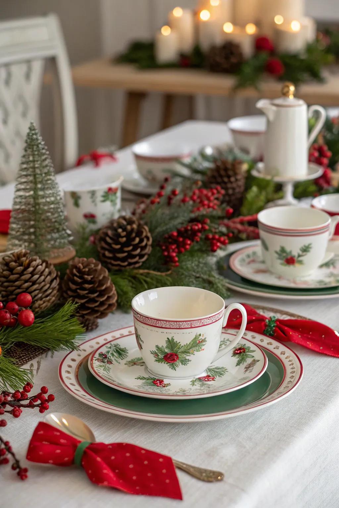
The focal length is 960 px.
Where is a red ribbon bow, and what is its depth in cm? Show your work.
Pixel: (107, 463)
Endpoints: (31, 440), (179, 484)
Apparent size = √((179 − 31)² + (484 − 440)²) = 154 px
Real size ≈ 13.0 cm
Distance = focal length × real size ÷ apparent size = 960 × 13.0 ÷ 154 = 81.0 cm
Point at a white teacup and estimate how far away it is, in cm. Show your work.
Pixel: (181, 329)
Endpoints: (135, 332), (245, 325)
Apparent size = √((245 − 135)² + (332 − 325)²) = 110 px
Real size ≈ 10.5 cm
Distance = focal length × real size ÷ apparent size = 960 × 10.5 ÷ 110 = 91.6 cm
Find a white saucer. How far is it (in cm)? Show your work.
Pixel: (142, 383)
Endpoints: (90, 369), (264, 371)
Apparent size = √((264 − 90)² + (371 − 369)²) = 174 px
Real size ≈ 16.8 cm
Distance = focal length × real size ÷ apparent size = 960 × 16.8 ÷ 174 = 92.7 cm
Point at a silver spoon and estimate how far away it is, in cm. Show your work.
Pixel: (89, 435)
Endpoints: (46, 417), (223, 478)
Apparent size = √((223 − 46)² + (478 − 417)²) = 187 px
Real size ≈ 16.5 cm
Distance = focal length × real size ÷ apparent size = 960 × 16.5 ÷ 187 = 84.7 cm
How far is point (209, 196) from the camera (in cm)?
122.6
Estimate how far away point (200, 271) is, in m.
1.126
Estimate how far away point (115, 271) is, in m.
1.136
